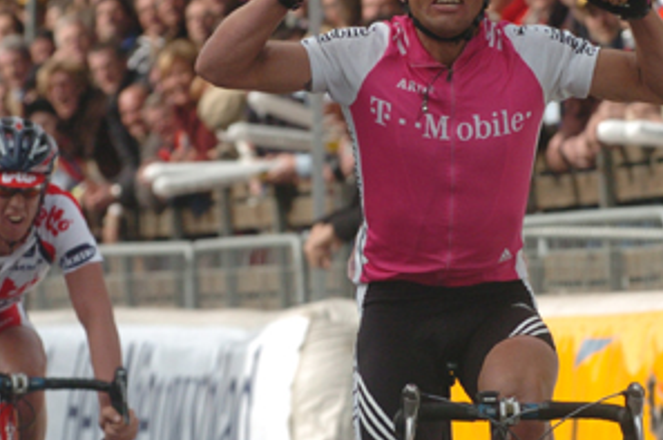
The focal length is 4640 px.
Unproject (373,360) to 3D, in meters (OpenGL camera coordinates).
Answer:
(0.11, -0.35, -11.53)

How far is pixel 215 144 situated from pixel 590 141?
23.0 feet

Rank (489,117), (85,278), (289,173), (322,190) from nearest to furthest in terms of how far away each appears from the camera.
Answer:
(489,117)
(85,278)
(322,190)
(289,173)

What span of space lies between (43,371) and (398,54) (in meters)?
4.57

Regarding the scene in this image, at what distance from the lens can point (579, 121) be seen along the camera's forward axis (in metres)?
21.6

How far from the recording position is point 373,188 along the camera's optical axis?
455 inches

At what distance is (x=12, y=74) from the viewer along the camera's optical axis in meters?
35.1

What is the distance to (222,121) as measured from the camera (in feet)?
88.0

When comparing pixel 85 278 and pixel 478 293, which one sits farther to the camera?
pixel 85 278

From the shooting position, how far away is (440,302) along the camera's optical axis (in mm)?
11624

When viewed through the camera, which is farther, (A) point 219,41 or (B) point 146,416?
(B) point 146,416

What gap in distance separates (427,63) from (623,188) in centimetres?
958

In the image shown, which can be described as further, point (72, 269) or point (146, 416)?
point (146, 416)

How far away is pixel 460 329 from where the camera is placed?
1159cm

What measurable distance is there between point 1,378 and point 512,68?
363 cm

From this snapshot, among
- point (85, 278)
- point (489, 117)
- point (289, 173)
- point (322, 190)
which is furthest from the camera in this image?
point (289, 173)

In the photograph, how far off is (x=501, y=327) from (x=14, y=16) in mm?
27118

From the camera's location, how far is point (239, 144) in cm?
2576

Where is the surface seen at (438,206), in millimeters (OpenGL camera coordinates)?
(264, 33, -11412)

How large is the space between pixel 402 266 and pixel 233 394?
9131 millimetres

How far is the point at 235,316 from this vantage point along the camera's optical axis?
21420 mm

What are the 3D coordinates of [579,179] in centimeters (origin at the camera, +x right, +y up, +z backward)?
(116, 19, -2164)

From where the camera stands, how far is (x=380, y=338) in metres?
11.6
